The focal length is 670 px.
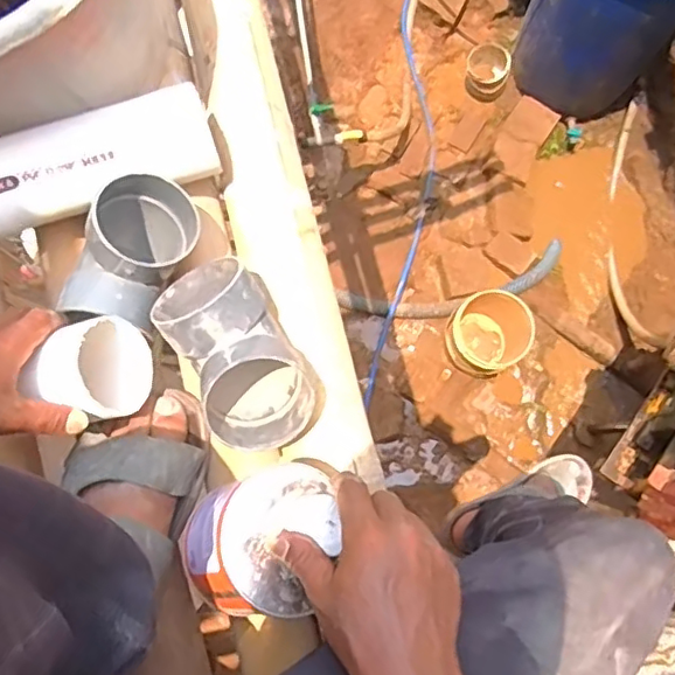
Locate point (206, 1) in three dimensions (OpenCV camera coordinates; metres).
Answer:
(-0.124, -0.317, 0.632)

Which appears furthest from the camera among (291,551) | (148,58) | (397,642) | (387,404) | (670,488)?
(387,404)

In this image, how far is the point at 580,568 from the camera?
0.474 m

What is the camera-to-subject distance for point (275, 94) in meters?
0.617

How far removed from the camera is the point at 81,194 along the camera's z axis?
539 mm

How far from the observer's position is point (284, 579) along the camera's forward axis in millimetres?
442

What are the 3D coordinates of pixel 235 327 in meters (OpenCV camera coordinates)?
(-0.075, -0.007, 0.493)

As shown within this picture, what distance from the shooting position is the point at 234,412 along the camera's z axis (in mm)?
533

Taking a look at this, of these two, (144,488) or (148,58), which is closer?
(144,488)

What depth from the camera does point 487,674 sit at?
403 millimetres

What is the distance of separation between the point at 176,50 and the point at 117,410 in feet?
1.194

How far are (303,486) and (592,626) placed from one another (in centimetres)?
21.6

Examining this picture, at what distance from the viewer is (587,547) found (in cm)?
49.6

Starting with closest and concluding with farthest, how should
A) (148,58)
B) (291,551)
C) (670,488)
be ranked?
(291,551)
(148,58)
(670,488)

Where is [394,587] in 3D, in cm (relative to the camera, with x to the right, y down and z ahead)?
(3.1, 13.8, 36.9)

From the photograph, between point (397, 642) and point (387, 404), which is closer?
point (397, 642)

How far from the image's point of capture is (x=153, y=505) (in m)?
0.503

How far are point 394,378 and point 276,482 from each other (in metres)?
2.508

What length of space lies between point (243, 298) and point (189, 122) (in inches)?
6.71

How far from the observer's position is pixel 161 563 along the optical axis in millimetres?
505

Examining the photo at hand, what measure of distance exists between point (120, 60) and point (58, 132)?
7.7 centimetres

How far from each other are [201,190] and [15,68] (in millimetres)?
178

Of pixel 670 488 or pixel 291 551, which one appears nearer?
pixel 291 551
